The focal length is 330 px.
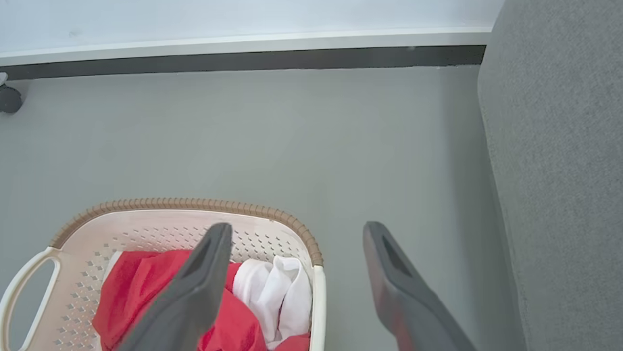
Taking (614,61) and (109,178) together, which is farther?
(109,178)

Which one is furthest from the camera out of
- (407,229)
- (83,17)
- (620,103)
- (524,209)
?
(83,17)

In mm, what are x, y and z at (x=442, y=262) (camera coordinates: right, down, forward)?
(167, 109, 408)

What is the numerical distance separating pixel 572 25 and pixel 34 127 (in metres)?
0.829

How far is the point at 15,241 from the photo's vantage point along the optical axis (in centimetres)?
51.0

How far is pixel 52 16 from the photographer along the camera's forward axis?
611 millimetres

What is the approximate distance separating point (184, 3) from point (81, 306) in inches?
18.48

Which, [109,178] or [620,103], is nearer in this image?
[620,103]

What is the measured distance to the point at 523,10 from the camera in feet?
1.074

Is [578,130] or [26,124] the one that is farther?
[26,124]

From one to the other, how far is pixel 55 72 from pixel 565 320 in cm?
91.7

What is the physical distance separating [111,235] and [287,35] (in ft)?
1.336

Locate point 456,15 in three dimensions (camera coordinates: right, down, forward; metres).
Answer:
(0.212, -0.231, 0.516)

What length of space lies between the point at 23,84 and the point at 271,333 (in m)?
0.784

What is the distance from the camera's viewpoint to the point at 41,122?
652 mm

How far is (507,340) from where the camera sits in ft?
1.141

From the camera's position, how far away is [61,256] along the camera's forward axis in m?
0.340

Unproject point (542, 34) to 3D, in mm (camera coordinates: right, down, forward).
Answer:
(192, -117, 290)

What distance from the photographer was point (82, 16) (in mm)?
604

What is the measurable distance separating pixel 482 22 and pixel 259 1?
1.089 ft

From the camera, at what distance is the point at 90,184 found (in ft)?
1.809

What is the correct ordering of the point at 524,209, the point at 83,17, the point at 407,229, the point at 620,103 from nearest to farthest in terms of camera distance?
1. the point at 620,103
2. the point at 524,209
3. the point at 407,229
4. the point at 83,17

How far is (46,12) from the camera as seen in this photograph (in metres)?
0.604
